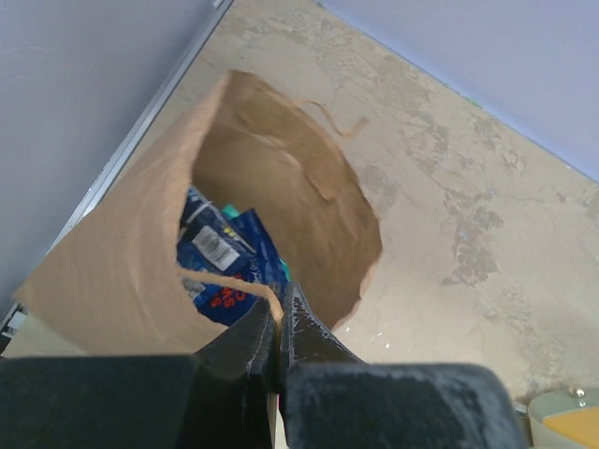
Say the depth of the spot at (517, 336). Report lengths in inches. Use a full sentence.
The spot at (517, 336) is at a depth of 24.8 in.

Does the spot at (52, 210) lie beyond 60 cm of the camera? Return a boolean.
false

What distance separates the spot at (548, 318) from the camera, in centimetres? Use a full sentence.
The camera sees the spot at (548, 318) at a depth of 64.9 cm.

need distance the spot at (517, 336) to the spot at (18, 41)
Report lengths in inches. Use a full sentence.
The 3D distance between the spot at (517, 336) and the spot at (18, 41) comes to 30.6 in.

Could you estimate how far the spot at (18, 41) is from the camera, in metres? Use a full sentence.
Along the camera's viewing axis, the spot at (18, 41) is 0.309 m out.

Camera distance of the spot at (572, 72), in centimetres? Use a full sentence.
The spot at (572, 72) appears at a camera distance of 55.9 cm.

